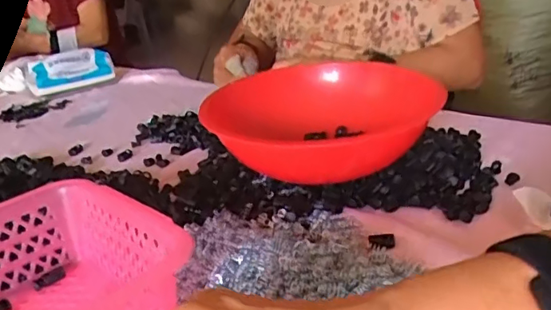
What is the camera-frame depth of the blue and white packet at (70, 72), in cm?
107.9
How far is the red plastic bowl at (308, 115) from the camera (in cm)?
56.4
